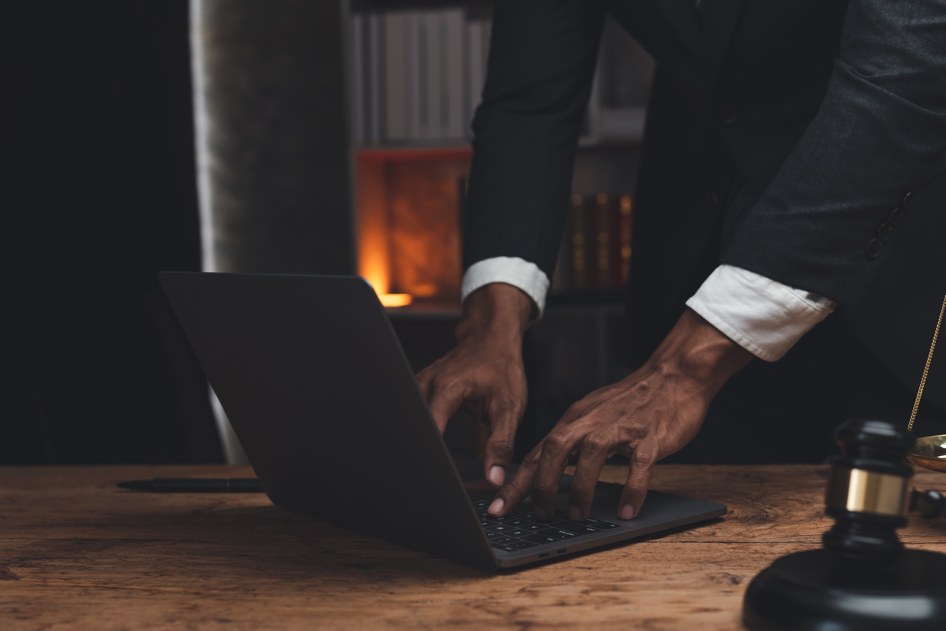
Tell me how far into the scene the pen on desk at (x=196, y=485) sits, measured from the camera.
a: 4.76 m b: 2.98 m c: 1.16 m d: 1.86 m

c

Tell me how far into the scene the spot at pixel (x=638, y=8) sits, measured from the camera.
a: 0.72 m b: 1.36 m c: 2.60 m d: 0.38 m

b

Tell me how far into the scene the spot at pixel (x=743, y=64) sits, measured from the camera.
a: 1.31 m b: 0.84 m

a

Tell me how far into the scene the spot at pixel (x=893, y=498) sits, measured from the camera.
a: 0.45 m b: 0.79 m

b

